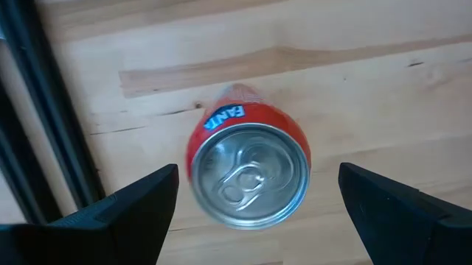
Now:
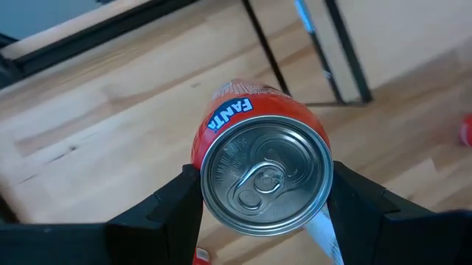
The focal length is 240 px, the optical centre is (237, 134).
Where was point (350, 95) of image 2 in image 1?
out of view
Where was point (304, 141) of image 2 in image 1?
moved
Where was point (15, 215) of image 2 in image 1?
[97, 171]
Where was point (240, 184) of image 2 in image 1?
moved
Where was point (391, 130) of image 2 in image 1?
out of view
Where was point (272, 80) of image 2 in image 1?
out of view
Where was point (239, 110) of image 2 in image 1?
moved
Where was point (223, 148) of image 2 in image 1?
moved
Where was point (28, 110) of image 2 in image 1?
[153, 26]
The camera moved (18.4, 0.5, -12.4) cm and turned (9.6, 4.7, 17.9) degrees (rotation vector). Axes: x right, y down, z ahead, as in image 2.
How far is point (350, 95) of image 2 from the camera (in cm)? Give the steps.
Match in image 1: out of view, so can't triangulate
Estimated depth ≈ 23.7 cm
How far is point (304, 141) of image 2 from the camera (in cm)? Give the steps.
Match in image 1: it moved, so can't triangulate
Estimated depth ≈ 9.1 cm
